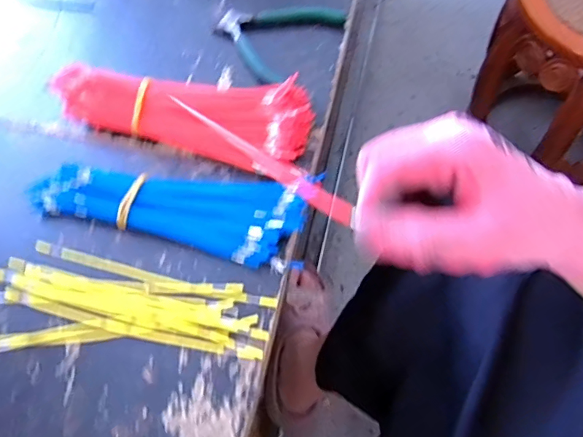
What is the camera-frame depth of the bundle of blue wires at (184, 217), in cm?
44.9
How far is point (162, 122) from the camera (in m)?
0.461
